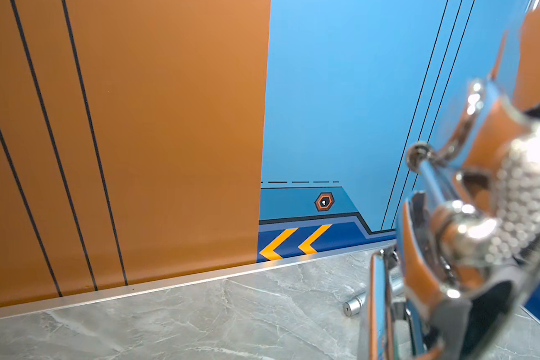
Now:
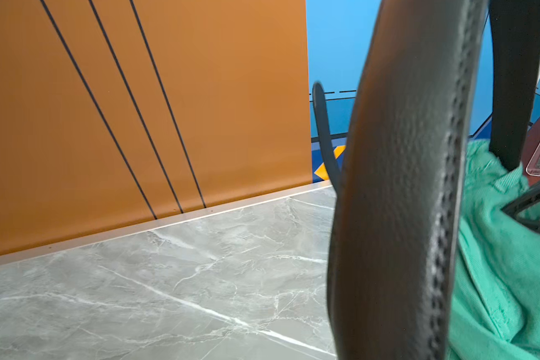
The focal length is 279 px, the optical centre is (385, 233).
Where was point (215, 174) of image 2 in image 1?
[144, 250]
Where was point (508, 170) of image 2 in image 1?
moved
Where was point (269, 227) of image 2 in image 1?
[195, 312]
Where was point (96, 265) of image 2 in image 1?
out of view
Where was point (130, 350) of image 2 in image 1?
out of view
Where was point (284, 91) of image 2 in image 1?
[235, 177]
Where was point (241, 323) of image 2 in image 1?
out of view
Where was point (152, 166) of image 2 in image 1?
[70, 241]
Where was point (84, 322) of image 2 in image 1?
out of view
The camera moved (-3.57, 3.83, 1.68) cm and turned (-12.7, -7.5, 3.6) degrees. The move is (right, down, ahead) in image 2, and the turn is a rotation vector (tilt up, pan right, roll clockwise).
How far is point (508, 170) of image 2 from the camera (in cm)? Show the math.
Same point in image 1: it moved, so can't triangulate
Depth by eye ≈ 24.5 cm
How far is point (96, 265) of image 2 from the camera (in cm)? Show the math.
Same point in image 1: out of view, so can't triangulate
Depth by eye ≈ 37.2 cm
